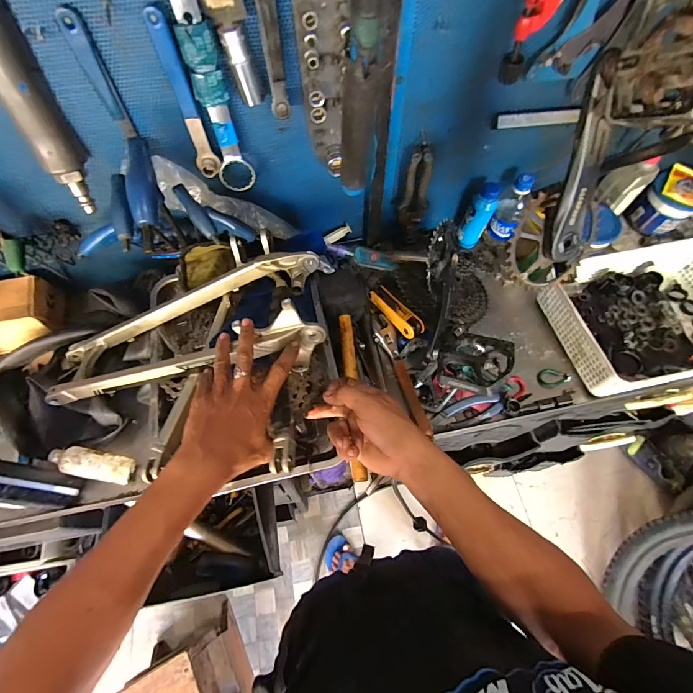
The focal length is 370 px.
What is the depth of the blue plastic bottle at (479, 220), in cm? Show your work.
Edge pixels: (495, 182), (462, 249)
Actual size ≈ 15.2 cm
Size in the image = √((495 − 462)² + (249 − 182)²) = 75 px
Distance from the camera = focal length × actual size ÷ size in the image = 370 × 15.2 ÷ 75 = 75.0 cm
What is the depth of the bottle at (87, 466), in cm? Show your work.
Edge pixels: (48, 455), (134, 474)
Actual size ≈ 13.8 cm
Size in the image = √((134 − 48)² + (474 − 455)²) = 88 px
Distance from the camera = focal length × actual size ÷ size in the image = 370 × 13.8 ÷ 88 = 58.0 cm
